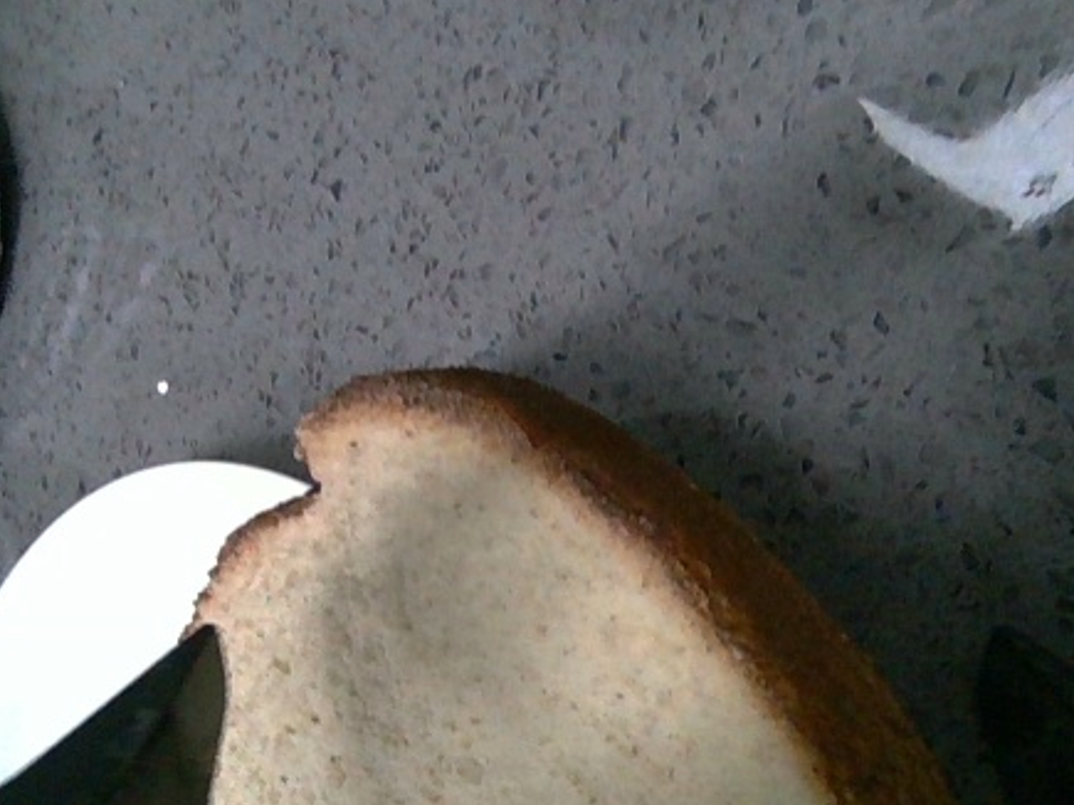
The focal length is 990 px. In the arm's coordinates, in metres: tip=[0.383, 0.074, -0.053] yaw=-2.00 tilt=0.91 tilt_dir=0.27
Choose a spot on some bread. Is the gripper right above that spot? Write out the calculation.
Bread: pixel (559, 759)
Going straight down, the gripper lands at: (579, 651)
Offset right in the image ~ 0.002 m
Offset up in the image ~ -0.009 m
Image right, in the arm's axes = (cos(yaw), sin(yaw)) = (cos(-2.00), sin(-2.00)) = (-0.416, -0.909)
Image up, in the arm's axes = (-sin(yaw), cos(yaw)) = (0.909, -0.416)
Move = offset right * image right + offset up * image up = 0.002 * (-0.416, -0.909) + (-0.009) * (0.909, -0.416) = (-0.009, 0.002) m
Goal = tip + move = (0.383, 0.074) + (-0.009, 0.002) = (0.374, 0.076) m
Length of the move = sqrt((-0.009)**2 + 0.002**2) = 0.009 m
Lined up (within 0.02 m)? 0.009 < 0.02, so yes
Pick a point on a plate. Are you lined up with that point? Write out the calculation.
Plate: pixel (92, 606)
Going straight down, the gripper lands at: (579, 651)
Offset right in the image ~ -0.124 m
Offset up in the image ~ -0.002 m
Image right, in the arm's axes = (cos(yaw), sin(yaw)) = (cos(-2.00), sin(-2.00)) = (-0.416, -0.909)
Image up, in the arm's axes = (-sin(yaw), cos(yaw)) = (0.909, -0.416)
Move = offset right * image right + offset up * image up = -0.124 * (-0.416, -0.909) + (-0.002) * (0.909, -0.416) = (0.050, 0.114) m
Goal = tip + move = (0.383, 0.074) + (0.050, 0.114) = (0.433, 0.188) m
Length of the move = sqrt(0.050**2 + 0.114**2) = 0.124 m
Lined up (within 0.02 m)? 0.124 >= 0.02, so no
